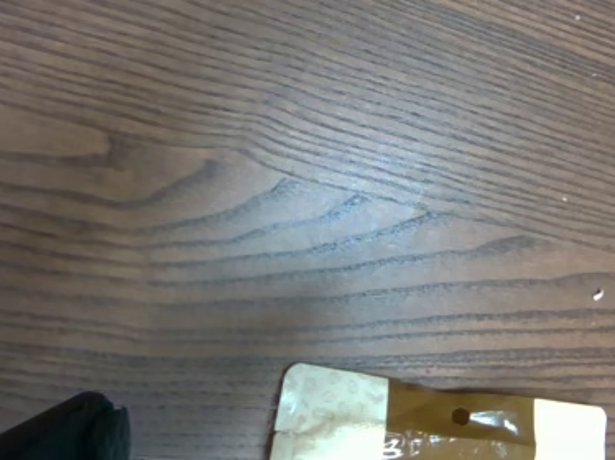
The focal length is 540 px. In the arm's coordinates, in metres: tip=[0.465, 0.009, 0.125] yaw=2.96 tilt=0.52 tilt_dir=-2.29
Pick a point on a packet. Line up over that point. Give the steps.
Packet: at (398, 455)
Going straight down, the gripper lands at: (281, 314)
Error right in the picture ≈ 0.045 m
Error up in the picture ≈ -0.056 m
Picture right, in the arm's axes = (cos(yaw), sin(yaw)) = (cos(2.96), sin(2.96)) = (-0.984, 0.181)
Picture up, in the arm's axes = (-sin(yaw), cos(yaw)) = (-0.181, -0.984)
Move = error right × picture right + error up × picture up = 0.045 × (-0.984, 0.181) + (-0.056) × (-0.181, -0.984) = (-0.034, 0.063) m
Target = tip + move = (0.465, 0.009) + (-0.034, 0.063) = (0.431, 0.072) m
Distance to move = √((-0.034)² + 0.063²) = 0.072 m
Lined up before the move (within 0.02 m)? 0.072 ≥ 0.02, so no
